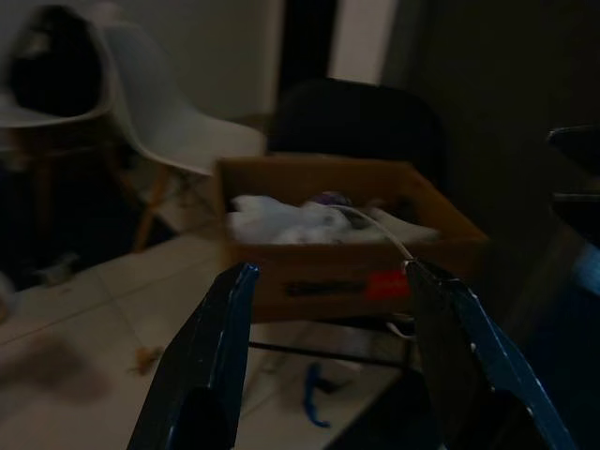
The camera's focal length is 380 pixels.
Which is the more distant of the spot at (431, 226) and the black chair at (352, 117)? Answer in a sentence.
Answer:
Comparing how far the spot at (431, 226) and the black chair at (352, 117) are from the camera, the farther is the black chair at (352, 117).
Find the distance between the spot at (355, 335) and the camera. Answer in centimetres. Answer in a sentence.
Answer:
The estimated depth of the spot at (355, 335) from the camera is 98.9 cm.
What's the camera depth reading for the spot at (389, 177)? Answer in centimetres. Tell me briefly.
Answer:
The depth of the spot at (389, 177) is 84.0 cm.
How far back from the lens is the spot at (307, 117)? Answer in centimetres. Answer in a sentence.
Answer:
In camera coordinates, the spot at (307, 117) has a depth of 90.6 cm.
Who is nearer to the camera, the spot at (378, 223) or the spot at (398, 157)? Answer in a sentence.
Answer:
Looking at the spot at (378, 223) and the spot at (398, 157), the camera sits closer to the spot at (378, 223).
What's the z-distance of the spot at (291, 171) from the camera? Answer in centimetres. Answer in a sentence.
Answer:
In camera coordinates, the spot at (291, 171) has a depth of 80.8 cm.
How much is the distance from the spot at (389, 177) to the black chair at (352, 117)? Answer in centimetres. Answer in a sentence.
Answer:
The vector from the spot at (389, 177) to the black chair at (352, 117) has a length of 18.0 cm.
